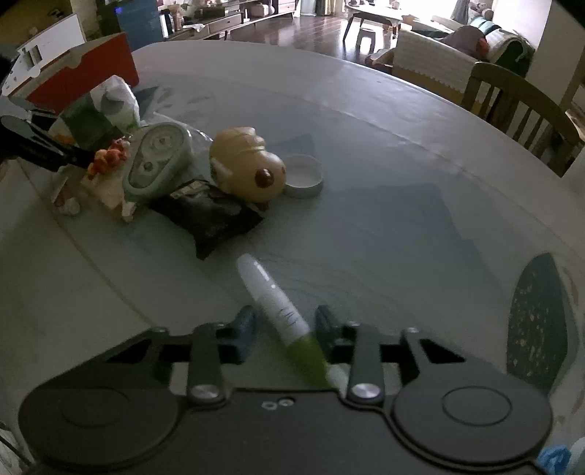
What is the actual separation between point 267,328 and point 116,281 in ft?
0.412

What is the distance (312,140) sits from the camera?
26.4 centimetres

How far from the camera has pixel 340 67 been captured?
0.367m

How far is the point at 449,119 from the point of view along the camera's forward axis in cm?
30.2

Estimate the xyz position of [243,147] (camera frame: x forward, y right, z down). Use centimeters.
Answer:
(18.9, -3.2, -7.7)

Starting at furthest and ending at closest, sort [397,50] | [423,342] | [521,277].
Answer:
[397,50], [521,277], [423,342]

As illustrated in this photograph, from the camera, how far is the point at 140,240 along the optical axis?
20.4 cm

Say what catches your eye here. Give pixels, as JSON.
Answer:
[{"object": "tube", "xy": [278, 311]}]

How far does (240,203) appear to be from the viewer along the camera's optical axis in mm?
197

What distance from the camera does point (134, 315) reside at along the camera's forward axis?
172mm

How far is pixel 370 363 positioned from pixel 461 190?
0.245 m

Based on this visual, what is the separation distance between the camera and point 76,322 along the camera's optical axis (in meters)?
0.165

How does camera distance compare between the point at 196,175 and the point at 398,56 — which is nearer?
the point at 196,175

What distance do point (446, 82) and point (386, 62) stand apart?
17.33 inches

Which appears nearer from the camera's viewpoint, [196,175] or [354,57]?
[196,175]

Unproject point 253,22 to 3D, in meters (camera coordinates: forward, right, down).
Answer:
(2.477, -0.425, -2.849)

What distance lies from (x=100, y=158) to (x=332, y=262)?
0.227 meters

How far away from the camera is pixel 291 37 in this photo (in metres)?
2.461
